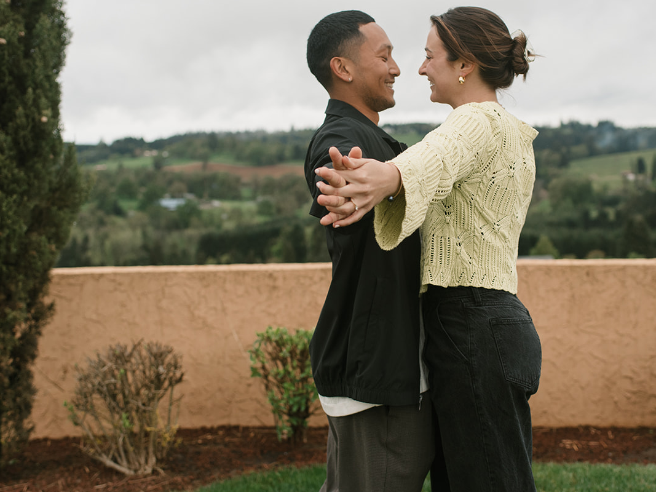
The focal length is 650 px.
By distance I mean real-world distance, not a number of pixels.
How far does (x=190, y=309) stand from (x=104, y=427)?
1.10 metres

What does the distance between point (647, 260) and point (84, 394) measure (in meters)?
4.33

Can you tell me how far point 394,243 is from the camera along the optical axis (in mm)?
1560

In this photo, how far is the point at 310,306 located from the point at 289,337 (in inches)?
24.5

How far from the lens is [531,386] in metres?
1.79

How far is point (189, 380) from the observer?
5.28 m

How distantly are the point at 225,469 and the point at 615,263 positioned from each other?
337cm

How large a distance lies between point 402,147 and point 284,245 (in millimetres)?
7473

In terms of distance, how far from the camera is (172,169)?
1521 centimetres

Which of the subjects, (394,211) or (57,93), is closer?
(394,211)

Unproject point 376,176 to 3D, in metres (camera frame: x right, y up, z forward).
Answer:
(0.11, 0.15, 1.41)

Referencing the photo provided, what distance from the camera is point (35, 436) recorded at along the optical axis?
5.16 m

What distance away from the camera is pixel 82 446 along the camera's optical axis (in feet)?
14.9

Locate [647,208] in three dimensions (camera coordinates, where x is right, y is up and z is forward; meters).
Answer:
(6.78, 0.80, 13.22)

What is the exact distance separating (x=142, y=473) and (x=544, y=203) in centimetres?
1057

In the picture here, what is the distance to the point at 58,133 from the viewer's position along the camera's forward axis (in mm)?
4498

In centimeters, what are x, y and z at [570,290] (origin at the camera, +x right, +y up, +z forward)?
(198, -36, 515)

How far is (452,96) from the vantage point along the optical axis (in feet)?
6.27

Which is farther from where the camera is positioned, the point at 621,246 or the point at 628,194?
the point at 628,194

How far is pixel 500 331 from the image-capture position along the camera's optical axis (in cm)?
176

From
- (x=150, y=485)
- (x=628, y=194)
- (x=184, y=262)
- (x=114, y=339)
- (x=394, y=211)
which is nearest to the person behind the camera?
(x=394, y=211)

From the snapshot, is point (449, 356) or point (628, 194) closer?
point (449, 356)

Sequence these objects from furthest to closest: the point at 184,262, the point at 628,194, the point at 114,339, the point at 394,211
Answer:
the point at 628,194, the point at 184,262, the point at 114,339, the point at 394,211
